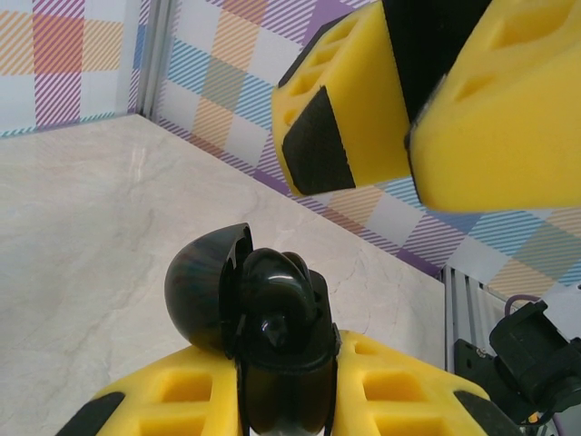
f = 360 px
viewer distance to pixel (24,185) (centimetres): 46.1
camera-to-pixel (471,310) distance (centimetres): 60.8
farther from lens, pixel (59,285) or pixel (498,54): pixel (59,285)
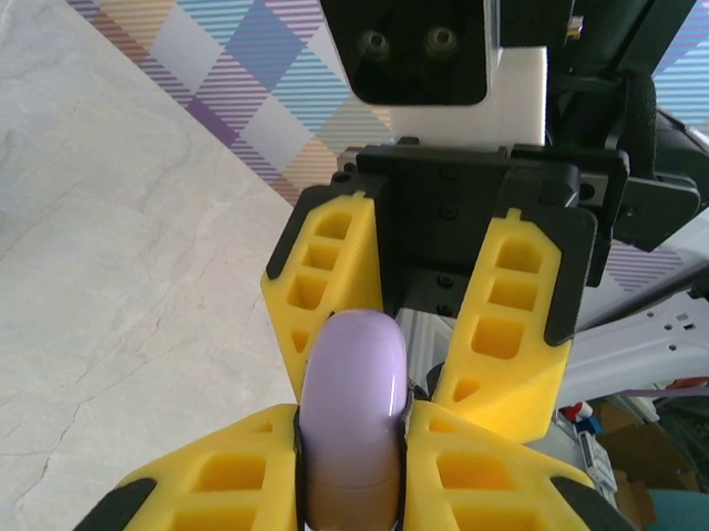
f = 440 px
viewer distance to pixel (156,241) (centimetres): 44.1
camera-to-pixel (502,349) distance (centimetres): 10.7
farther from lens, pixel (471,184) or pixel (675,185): pixel (675,185)
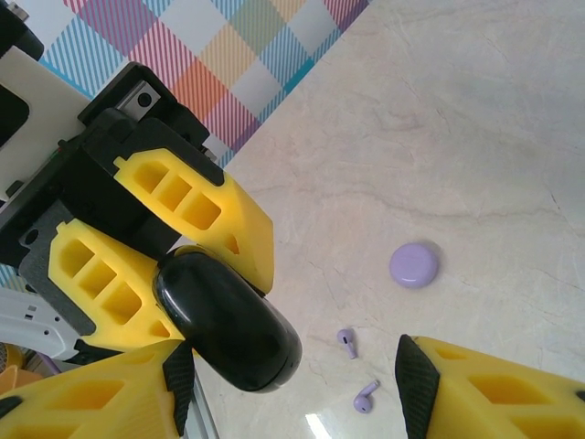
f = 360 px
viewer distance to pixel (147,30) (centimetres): 60.9
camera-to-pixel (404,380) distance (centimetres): 8.7
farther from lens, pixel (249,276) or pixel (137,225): pixel (137,225)
